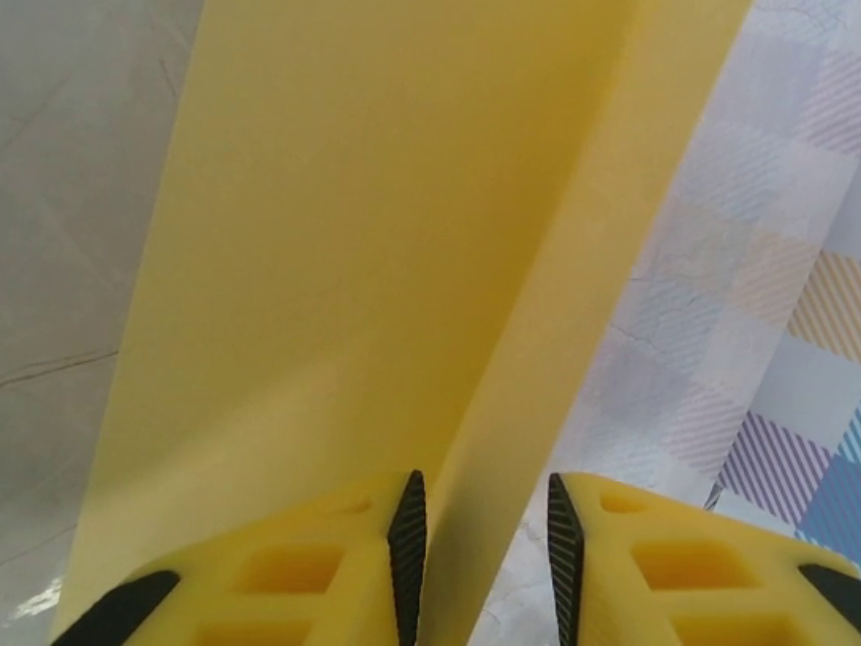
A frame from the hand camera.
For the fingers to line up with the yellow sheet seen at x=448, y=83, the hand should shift 0.6 cm to the left.
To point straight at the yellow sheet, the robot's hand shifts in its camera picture up.
